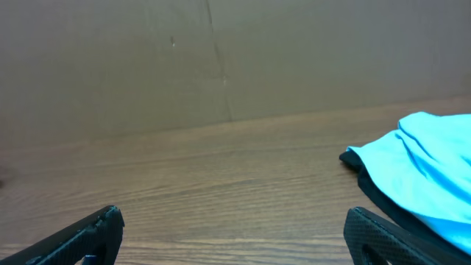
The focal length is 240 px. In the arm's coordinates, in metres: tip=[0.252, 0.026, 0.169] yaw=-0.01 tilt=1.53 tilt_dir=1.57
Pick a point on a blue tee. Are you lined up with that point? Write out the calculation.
Blue tee: at (434, 165)
Where the gripper would land if lowered straight down: below the picture
Error right in the picture: about 0.250 m
Error up in the picture: about 0.202 m
Picture right, in the arm's axes = (cos(yaw), sin(yaw)) = (cos(-0.01), sin(-0.01)) = (1.000, -0.010)
Picture up, in the arm's axes = (-sin(yaw), cos(yaw)) = (0.010, 1.000)
Move = error right * picture right + error up * picture up = 0.250 * (1.000, -0.010) + 0.202 * (0.010, 1.000) = (0.252, 0.200) m
Goal = tip + move = (0.252, 0.026) + (0.252, 0.200) = (0.504, 0.226) m
Length of the move = sqrt(0.252^2 + 0.200^2) = 0.322 m
Lined up (within 0.02 m)? 0.322 >= 0.02, so no
